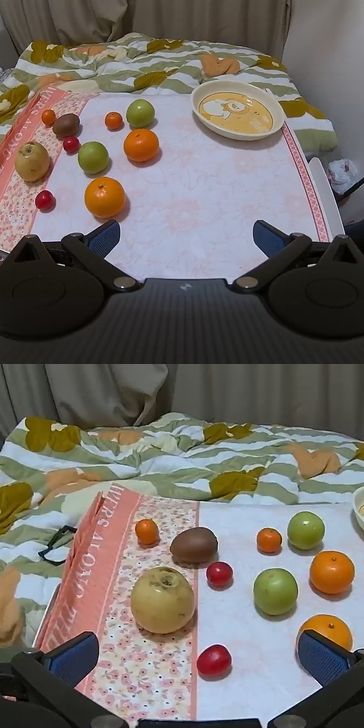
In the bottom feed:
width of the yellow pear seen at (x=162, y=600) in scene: 68 millimeters
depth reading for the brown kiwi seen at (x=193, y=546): 405 millimeters
